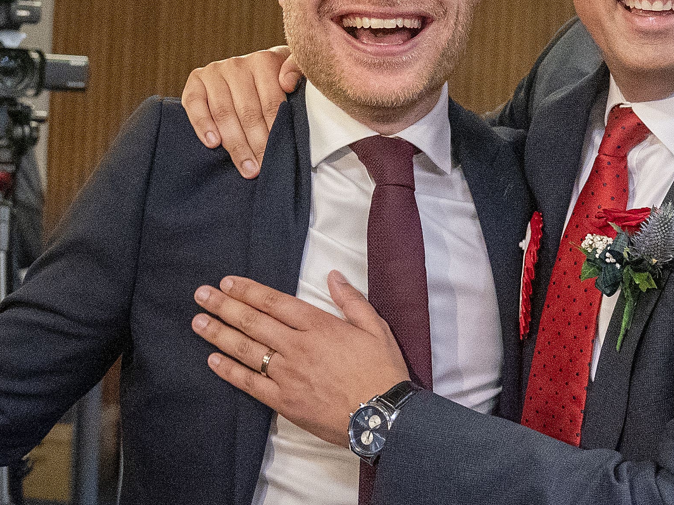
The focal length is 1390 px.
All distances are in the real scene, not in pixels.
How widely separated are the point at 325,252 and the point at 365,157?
0.11 meters

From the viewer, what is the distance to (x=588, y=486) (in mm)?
1133

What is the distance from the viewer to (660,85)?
143cm

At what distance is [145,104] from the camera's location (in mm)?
1439

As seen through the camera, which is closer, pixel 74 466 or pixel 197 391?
pixel 197 391

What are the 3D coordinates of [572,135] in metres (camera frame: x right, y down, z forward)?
(0.26, -0.13, 1.53)

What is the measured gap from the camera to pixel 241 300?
4.30 ft

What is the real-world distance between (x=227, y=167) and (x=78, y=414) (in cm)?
280

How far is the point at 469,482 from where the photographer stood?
1158mm

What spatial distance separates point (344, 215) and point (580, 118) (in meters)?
0.32

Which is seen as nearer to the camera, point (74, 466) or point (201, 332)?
point (201, 332)

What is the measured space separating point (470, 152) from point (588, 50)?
357mm

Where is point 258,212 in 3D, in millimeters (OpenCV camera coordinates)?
(-77, -39, 1367)

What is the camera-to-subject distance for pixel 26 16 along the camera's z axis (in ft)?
7.43

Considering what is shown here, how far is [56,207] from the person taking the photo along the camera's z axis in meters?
6.55

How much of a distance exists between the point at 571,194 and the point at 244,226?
37 cm

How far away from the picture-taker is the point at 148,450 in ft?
4.48

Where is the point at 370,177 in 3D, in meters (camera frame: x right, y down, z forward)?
(0.03, -0.08, 1.43)

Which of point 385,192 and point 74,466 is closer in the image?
point 385,192

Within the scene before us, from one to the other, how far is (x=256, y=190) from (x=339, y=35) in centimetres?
18

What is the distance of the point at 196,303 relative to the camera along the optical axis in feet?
4.41
